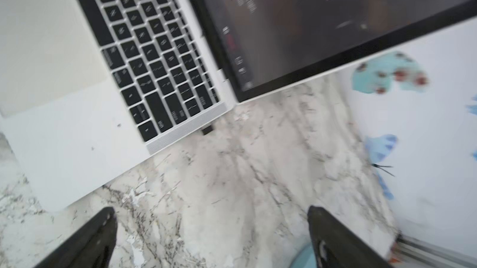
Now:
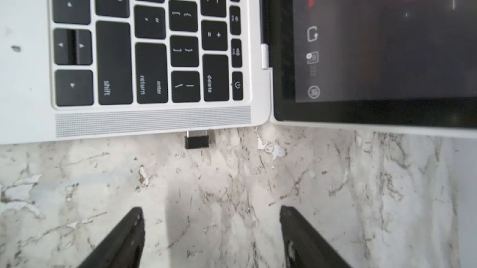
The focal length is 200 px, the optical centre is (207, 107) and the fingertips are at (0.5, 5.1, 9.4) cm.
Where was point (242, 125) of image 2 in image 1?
[224, 113]
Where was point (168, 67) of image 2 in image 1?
[181, 102]
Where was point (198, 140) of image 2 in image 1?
[207, 129]
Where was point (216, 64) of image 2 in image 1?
[201, 90]
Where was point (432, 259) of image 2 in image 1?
[343, 134]
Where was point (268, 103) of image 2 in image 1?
[232, 96]
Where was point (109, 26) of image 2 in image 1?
[150, 96]
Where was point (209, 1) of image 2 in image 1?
[187, 62]
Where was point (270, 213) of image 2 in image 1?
[253, 147]
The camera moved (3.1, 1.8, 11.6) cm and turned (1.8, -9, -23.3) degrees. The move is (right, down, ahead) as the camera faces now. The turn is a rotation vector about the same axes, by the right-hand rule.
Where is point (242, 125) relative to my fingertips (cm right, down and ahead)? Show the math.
In image 1: (224, 113)
Lens distortion: small
Corrected for the turn = (224, 113) rotated by (-1.8, 9, 23.3) degrees = (250, 132)
Parallax in x = 250 - 242 = 8 px, too small to triangulate
Depth by eye: about 12.6 cm
Right of the camera = (x - centre x) * depth / focal length = (242 - 207) * 12.6 / 200 = 2.2 cm
Down from the camera = (y - centre y) * depth / focal length = (125 - 107) * 12.6 / 200 = 1.1 cm
From the fingertips = (right, down, depth) - fingertips = (2.2, 1.1, 12.6) - (0.5, 5.1, 9.4) = (1.7, -4.0, 3.2) cm
Between the fingers? no
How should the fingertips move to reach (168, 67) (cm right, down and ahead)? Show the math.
In image 1: (181, 102)
Lens distortion: small
Corrected for the turn = (181, 102) rotated by (-1.8, 9, 23.3) degrees = (215, 105)
Parallax in x = 215 - 168 = 47 px
Pixels from centre = 215 - 207 = 8 px
Depth = (focal length * move right - pixels from centre * move ahead) / parallax = (200 * 3.1 - 8 * 11.6) / 47 = (620 - 92.8) / 47 = 527.2 / 47 = 11.2 cm
Right of the camera = (x - centre x) * depth / focal length = (168 - 207) * 11.2 / 200 = -2.2 cm
Down from the camera = (y - centre y) * depth / focal length = (67 - 107) * 11.2 / 200 = -2.2 cm
From the fingertips = (right, down, depth) - fingertips = (-2.2, -2.2, 11.2) - (0.5, 5.1, 9.4) = (-2.7, -7.3, 1.8) cm
Between the fingers? no
